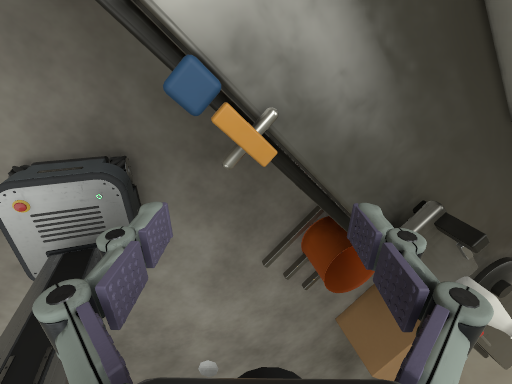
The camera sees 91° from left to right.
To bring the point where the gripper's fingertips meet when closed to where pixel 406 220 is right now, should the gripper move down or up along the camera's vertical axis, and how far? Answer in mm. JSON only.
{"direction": "down", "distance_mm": 41}

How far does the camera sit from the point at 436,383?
0.202 ft

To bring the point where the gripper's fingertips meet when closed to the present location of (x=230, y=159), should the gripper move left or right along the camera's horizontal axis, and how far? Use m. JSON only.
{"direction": "left", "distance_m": 0.035}

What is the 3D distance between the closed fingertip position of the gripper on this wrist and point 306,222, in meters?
1.438

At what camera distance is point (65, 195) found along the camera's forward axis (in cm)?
86.3

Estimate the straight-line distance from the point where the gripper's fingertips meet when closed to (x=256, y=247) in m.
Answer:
1.460

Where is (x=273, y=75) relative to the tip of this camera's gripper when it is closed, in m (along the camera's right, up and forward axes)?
(0.019, 0.159, 0.168)

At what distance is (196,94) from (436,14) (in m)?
0.337

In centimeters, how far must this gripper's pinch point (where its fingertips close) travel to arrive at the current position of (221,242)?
136.8

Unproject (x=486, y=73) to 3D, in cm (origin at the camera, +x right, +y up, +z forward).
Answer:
(37.1, 19.1, 40.4)

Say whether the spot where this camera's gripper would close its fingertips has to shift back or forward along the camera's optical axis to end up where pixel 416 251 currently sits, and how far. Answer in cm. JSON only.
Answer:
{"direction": "back", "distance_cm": 3.7}

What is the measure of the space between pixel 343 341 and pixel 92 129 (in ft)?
8.808

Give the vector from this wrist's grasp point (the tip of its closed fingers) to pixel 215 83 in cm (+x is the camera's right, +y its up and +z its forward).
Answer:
(-4.7, 13.6, 13.7)

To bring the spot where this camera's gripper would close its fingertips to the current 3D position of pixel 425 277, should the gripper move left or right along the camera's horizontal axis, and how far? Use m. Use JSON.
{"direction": "right", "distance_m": 0.058}

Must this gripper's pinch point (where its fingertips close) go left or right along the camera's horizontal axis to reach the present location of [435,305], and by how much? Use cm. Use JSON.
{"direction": "right", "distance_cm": 5.3}

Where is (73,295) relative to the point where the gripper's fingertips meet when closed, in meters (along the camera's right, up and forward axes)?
(-0.060, -0.016, -0.060)

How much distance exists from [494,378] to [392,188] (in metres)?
4.036

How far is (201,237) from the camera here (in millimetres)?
1406

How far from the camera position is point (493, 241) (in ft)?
2.173

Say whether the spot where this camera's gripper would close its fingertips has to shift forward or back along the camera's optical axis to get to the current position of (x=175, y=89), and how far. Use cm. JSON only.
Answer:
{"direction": "forward", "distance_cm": 12.7}
